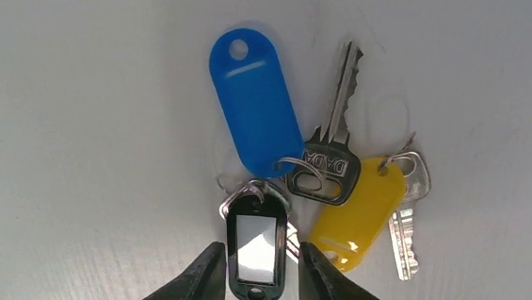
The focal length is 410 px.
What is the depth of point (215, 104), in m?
0.136
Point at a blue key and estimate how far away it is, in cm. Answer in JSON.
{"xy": [249, 82], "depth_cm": 12.9}
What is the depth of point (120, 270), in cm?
16.4
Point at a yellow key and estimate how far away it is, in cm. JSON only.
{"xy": [348, 225], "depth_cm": 14.6}
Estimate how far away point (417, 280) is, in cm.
16.1
